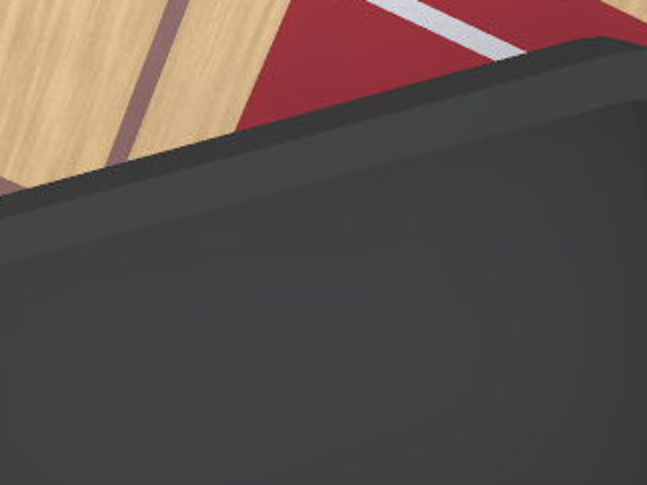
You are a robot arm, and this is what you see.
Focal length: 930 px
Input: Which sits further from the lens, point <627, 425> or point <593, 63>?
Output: Point <627, 425>
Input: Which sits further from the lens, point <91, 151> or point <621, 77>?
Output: Point <91, 151>
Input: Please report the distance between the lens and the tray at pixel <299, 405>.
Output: 0.178 meters
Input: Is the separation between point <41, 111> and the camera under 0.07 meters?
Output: No
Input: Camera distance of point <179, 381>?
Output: 0.176 meters
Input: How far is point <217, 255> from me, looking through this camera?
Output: 0.169 meters
